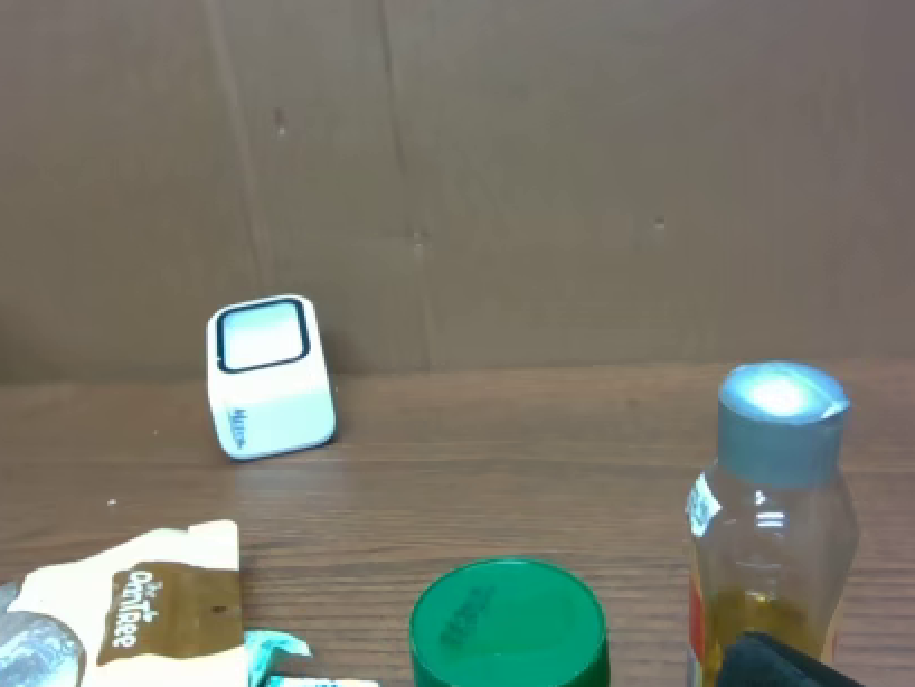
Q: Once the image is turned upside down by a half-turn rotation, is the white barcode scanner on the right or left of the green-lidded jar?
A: Right
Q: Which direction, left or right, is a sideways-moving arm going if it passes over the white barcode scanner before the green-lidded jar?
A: Right
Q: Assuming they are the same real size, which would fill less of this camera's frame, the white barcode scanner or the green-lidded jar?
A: The white barcode scanner
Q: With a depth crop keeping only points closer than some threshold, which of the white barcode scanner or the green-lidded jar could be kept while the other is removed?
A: The green-lidded jar
